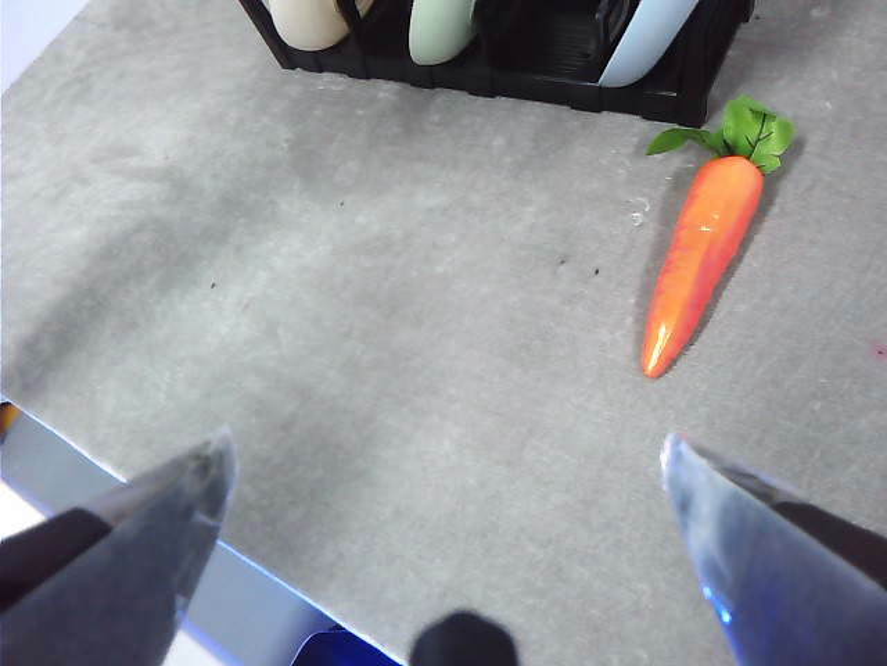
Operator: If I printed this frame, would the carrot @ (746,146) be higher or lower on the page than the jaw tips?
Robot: Higher.
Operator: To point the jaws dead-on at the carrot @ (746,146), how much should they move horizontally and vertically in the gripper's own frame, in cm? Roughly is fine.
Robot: Right: 18cm, up: 4cm.
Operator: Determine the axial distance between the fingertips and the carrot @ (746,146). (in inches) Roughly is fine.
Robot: Approximately 11in.
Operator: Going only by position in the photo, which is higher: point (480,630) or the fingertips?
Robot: The fingertips.
